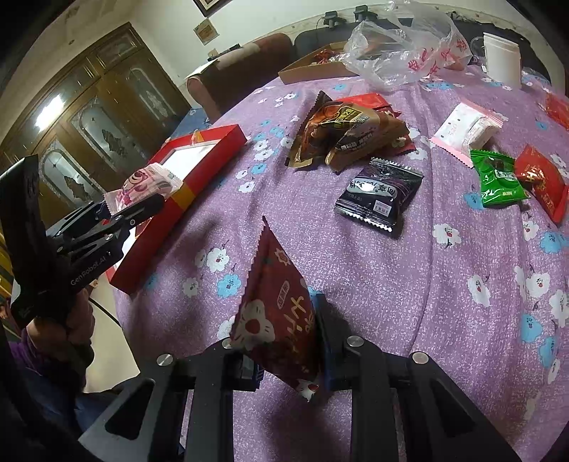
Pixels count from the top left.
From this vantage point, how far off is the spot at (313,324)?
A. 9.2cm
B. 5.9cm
A
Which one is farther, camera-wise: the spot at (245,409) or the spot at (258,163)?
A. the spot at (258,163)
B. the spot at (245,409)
A
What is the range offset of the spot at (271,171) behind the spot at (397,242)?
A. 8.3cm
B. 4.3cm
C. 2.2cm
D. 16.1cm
A
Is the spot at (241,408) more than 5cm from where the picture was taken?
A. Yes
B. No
A
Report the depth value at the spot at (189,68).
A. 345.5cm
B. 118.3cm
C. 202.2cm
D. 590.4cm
C
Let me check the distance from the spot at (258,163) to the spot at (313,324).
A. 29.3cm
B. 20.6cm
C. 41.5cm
B
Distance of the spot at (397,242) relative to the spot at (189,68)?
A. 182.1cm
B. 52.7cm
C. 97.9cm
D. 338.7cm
D
